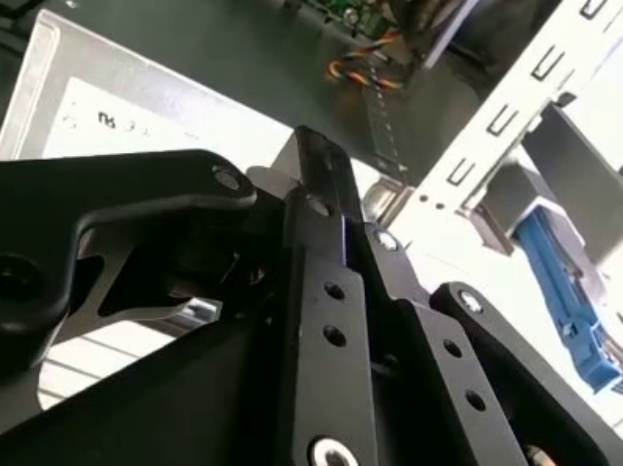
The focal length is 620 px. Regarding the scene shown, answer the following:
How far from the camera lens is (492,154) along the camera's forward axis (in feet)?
0.677

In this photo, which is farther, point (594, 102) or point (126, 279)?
point (594, 102)

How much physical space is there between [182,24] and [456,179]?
12.2 centimetres

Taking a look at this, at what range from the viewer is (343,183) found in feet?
0.452

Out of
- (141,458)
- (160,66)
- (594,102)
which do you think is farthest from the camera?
(594,102)

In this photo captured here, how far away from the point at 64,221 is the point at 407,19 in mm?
190

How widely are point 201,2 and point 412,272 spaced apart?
19.9cm

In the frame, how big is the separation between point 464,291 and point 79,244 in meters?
0.072

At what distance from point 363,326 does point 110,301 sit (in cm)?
4.1

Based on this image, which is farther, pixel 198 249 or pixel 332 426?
pixel 198 249

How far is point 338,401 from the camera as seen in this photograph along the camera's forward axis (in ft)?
0.236

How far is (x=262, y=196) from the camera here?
12.1cm

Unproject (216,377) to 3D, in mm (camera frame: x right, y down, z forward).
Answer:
(-12, 18, 77)

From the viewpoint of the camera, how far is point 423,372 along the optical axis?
89 millimetres

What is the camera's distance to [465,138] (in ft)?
0.665

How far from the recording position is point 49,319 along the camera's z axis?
2.67 inches

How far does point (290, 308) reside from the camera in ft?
0.278

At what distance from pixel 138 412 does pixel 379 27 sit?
0.306 meters

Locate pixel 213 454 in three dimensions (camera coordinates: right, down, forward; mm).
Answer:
(-10, 23, 67)

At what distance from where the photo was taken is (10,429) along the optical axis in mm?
64

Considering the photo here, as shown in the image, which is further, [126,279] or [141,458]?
[126,279]

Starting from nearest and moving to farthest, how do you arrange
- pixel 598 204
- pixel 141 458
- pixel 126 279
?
pixel 141 458, pixel 126 279, pixel 598 204

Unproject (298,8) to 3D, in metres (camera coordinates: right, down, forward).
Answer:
(-0.007, -0.124, 0.333)
